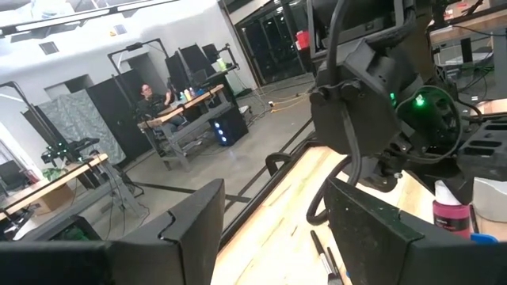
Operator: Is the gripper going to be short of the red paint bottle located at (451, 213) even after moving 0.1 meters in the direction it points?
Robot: yes
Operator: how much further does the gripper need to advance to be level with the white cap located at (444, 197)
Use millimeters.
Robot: 143 millimeters
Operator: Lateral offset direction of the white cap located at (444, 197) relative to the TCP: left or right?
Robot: right
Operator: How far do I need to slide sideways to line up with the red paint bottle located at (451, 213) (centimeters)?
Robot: right by 20.3 centimeters
